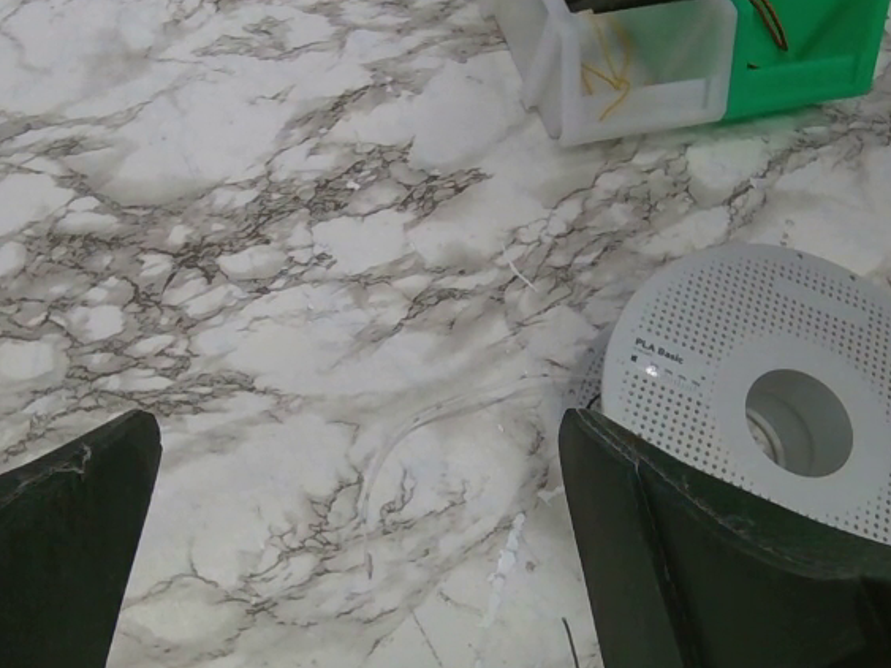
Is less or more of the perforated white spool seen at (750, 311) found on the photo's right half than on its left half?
more

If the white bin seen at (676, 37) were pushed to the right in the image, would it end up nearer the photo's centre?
no

